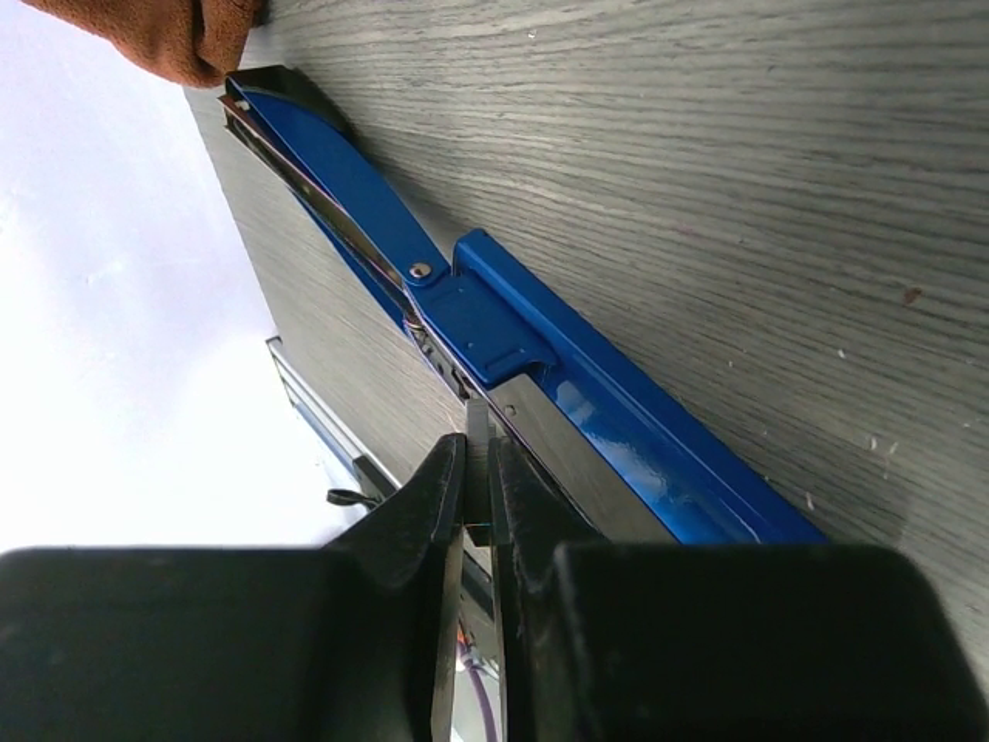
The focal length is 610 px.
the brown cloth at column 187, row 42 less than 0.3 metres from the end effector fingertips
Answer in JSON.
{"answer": true}
